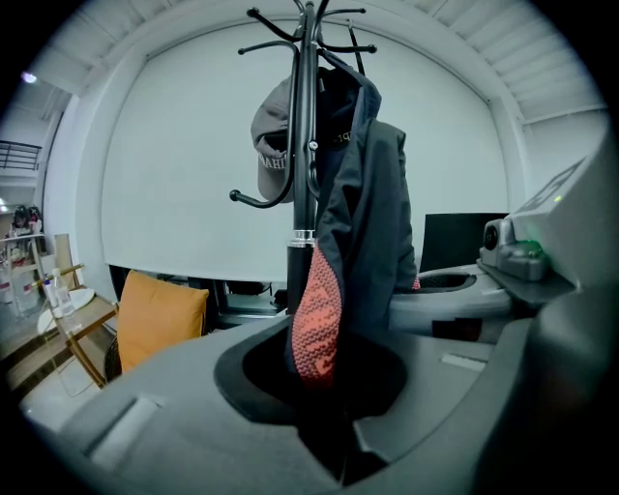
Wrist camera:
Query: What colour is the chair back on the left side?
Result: Orange
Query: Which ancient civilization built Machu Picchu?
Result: The Inca
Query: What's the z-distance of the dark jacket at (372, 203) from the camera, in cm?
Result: 10.4 cm
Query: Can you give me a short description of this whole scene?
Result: A wide fisheye view shows an indoor room with a large pale panel at the back and a black stand with curved hooks in the middle. Headwear and dark clothing with a reddish patterned part hang from the stand. Grey machine parts fill the foreground, and there is seating and a small table with bottles to the left.
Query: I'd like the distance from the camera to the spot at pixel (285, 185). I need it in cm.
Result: 20.0 cm
